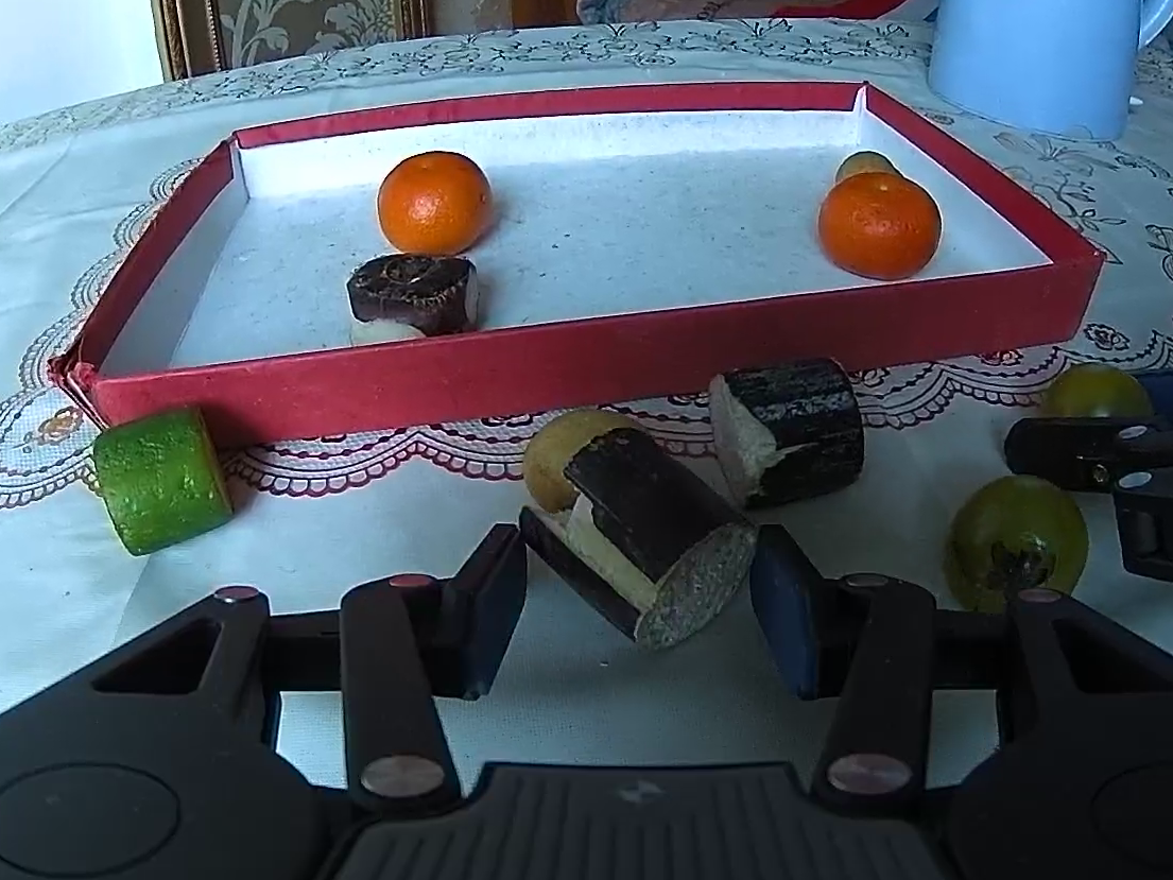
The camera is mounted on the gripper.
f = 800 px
### To get the light blue kettle over to the shallow red cardboard tray at pixel column 531, row 366, would it have to move closer to the camera or farther from the camera?
closer

### In the photo, does the orange at pixel column 436, row 199 lie right or left of the dark sugarcane chunk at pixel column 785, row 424?
left

### which direction does the dark sugarcane chunk need to be dragged to reach the shallow red cardboard tray at pixel column 531, row 366, right or left?
left

### Direction check: does moving the shallow red cardboard tray at pixel column 531, row 366 to the light blue kettle mean going left or right in the image?
right

### which direction does the light blue kettle need to be dragged to reach the red-rimmed white tray at pixel column 649, row 256, right or left?
left

### Should the light blue kettle go down or up in the frame in order to reach the red-rimmed white tray at pixel column 649, row 256?
down

### Is the dark sugarcane chunk at a smaller or larger distance from the camera than the red-rimmed white tray at pixel column 649, row 256? Say closer or farther.
closer

### Which way does the orange at pixel column 436, row 199 have to go in the picture to reach the shallow red cardboard tray at pixel column 531, row 366? Up or down?
down

